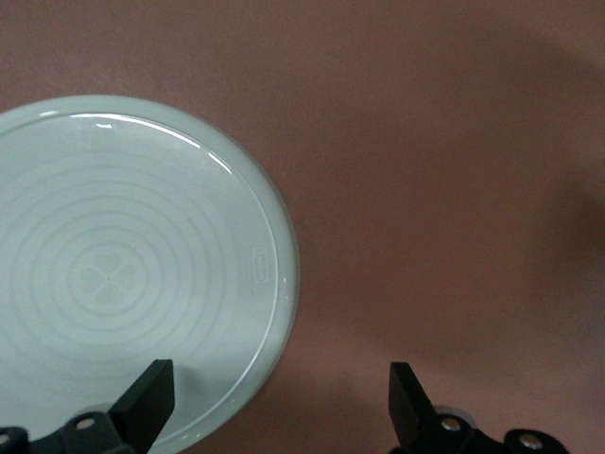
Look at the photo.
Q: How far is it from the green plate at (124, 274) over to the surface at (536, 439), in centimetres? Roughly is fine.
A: 17 centimetres.
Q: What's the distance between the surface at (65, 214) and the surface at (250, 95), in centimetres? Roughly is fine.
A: 11 centimetres.
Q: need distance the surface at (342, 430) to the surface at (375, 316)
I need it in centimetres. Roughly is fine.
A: 6 centimetres.
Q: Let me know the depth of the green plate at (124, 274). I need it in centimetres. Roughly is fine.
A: 18 centimetres.
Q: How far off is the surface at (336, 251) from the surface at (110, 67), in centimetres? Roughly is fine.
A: 15 centimetres.
